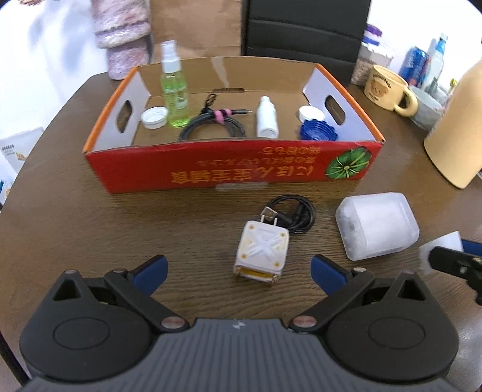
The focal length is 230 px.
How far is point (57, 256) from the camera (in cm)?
19.1
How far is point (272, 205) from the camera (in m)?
0.233
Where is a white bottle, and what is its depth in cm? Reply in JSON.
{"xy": [267, 118], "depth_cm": 29.0}
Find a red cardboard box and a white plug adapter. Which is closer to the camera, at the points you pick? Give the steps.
Red cardboard box: pixel (211, 172), depth ~ 22.9 cm
White plug adapter: pixel (261, 250), depth ~ 17.9 cm
Comparison: 17.9 < 22.9
Closer to the camera: white plug adapter
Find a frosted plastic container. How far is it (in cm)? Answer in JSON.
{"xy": [377, 226], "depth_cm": 19.0}
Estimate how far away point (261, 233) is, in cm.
18.8
